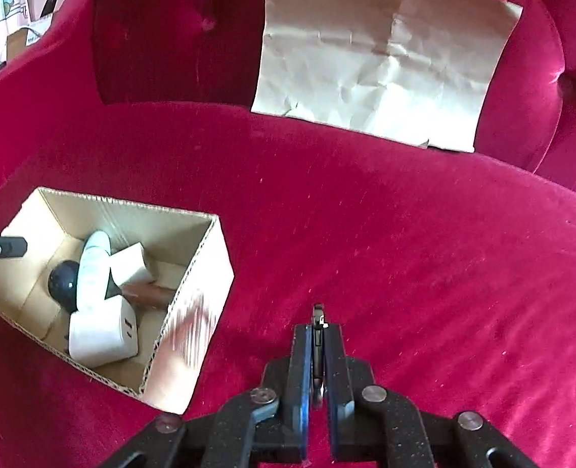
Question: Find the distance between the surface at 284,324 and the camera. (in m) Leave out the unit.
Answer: 0.220

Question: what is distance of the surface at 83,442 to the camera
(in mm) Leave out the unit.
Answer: 156

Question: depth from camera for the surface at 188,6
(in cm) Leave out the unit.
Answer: 38.4

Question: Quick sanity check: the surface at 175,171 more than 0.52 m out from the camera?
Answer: no

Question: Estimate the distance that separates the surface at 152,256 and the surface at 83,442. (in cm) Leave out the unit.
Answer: 16.7

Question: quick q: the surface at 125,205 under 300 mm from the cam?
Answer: yes

